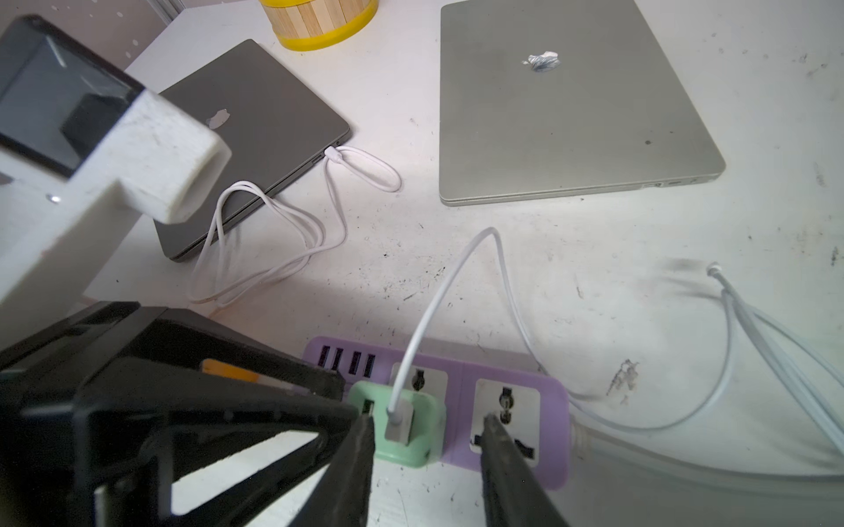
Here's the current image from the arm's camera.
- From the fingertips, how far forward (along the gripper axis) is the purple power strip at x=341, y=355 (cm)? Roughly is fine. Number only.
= 8
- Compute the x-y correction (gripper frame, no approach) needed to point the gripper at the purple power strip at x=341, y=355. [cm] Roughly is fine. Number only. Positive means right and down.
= [-5, 5]
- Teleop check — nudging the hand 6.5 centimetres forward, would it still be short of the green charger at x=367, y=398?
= No.
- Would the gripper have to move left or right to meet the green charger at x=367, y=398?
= left
